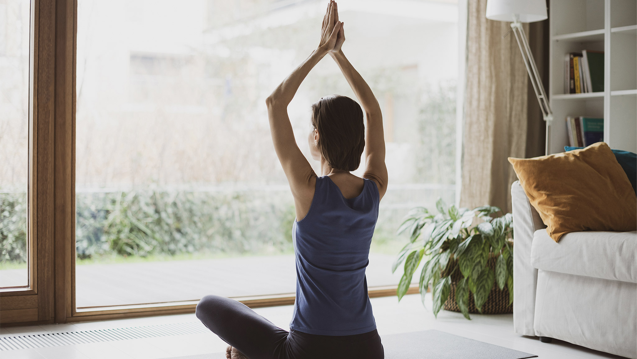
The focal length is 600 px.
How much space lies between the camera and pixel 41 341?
96.3 inches

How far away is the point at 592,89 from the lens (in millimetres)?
3623

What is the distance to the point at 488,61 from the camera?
12.3ft

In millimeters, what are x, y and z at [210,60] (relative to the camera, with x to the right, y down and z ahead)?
(-889, -973, 4902)

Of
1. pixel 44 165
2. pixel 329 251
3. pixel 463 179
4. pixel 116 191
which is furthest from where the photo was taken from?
pixel 116 191

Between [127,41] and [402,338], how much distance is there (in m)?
3.05

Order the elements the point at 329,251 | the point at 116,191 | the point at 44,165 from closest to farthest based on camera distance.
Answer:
the point at 329,251
the point at 44,165
the point at 116,191

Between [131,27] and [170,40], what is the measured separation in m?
0.37

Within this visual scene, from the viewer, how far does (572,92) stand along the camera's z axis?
371 cm

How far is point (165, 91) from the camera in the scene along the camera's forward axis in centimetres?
476

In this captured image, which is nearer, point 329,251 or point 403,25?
point 329,251

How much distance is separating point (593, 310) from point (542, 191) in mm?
508

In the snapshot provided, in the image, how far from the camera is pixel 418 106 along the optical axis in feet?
16.8

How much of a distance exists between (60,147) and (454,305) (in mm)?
2118

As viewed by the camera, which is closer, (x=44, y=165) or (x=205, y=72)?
(x=44, y=165)

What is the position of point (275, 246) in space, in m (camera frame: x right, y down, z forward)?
(-0.38, 0.59, 5.32)

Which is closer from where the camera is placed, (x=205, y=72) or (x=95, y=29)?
(x=95, y=29)

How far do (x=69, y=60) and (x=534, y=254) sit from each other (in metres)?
2.27

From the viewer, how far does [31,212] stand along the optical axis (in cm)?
277

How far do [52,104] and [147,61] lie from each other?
193 centimetres

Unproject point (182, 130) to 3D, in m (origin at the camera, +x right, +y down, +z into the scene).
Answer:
(-1.10, -0.39, 4.83)

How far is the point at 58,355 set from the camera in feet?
7.40

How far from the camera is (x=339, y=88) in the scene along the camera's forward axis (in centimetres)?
516
